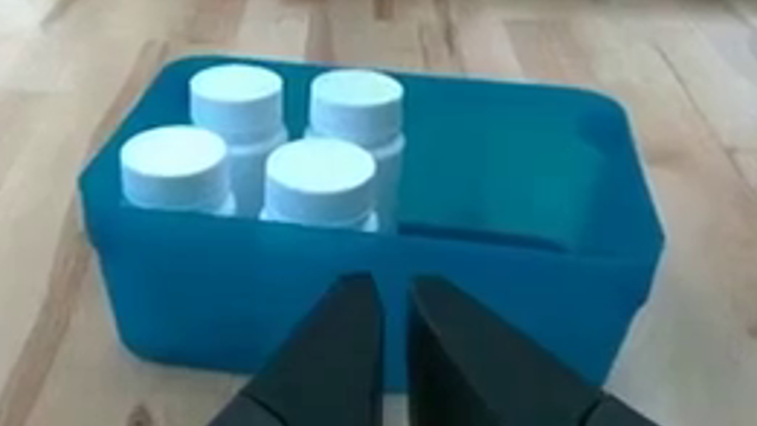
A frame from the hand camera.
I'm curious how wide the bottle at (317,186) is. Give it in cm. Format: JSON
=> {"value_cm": 3.5}
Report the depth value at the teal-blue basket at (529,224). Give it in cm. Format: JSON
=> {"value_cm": 42.1}
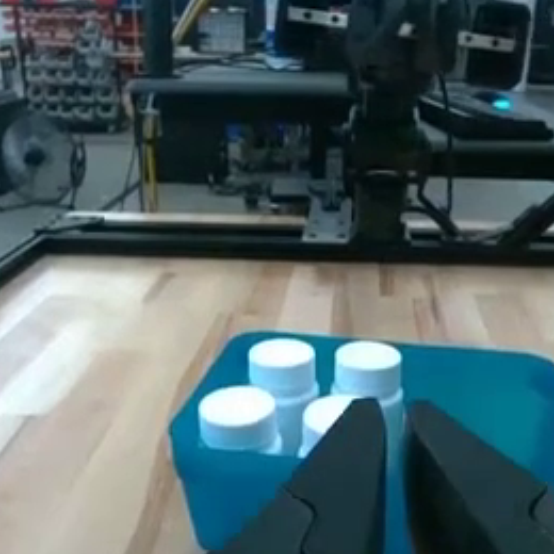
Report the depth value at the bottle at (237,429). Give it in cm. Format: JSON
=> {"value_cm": 32.1}
